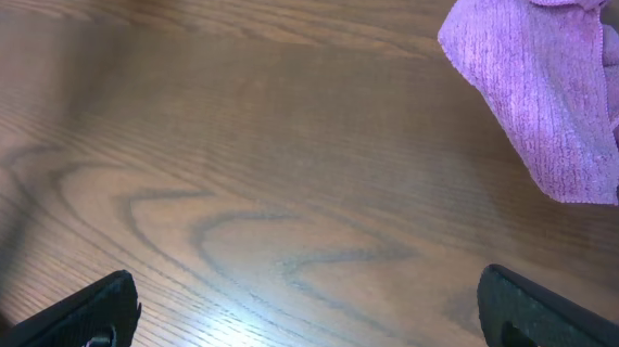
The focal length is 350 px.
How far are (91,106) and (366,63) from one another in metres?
0.333

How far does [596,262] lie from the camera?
0.255 metres

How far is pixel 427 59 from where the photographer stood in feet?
1.091

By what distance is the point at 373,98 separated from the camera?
33.4cm

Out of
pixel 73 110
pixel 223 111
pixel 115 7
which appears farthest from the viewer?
pixel 115 7

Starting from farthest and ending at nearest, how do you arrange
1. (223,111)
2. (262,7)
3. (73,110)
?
1. (73,110)
2. (262,7)
3. (223,111)

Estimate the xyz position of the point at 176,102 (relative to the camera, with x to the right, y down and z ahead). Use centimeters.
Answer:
(-15.0, -8.0, 39.0)

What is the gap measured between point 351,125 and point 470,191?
0.385 feet

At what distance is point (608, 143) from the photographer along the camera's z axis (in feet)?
0.769

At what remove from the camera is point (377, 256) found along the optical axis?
29.2 centimetres

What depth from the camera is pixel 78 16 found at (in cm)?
48.0

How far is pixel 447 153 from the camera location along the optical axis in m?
0.303

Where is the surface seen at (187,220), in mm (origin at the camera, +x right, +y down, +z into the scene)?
(-120, 46, 344)

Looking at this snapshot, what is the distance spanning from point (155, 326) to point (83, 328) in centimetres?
28.1

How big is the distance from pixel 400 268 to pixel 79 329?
0.247 meters

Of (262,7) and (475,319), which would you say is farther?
(262,7)

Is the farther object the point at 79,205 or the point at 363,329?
the point at 79,205

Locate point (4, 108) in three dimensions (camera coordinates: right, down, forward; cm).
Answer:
(-41.3, -8.8, 46.0)

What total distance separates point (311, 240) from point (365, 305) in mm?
69

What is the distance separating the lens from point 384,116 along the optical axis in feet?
1.069

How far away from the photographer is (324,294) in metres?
0.293

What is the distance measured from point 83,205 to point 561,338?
1.418 feet
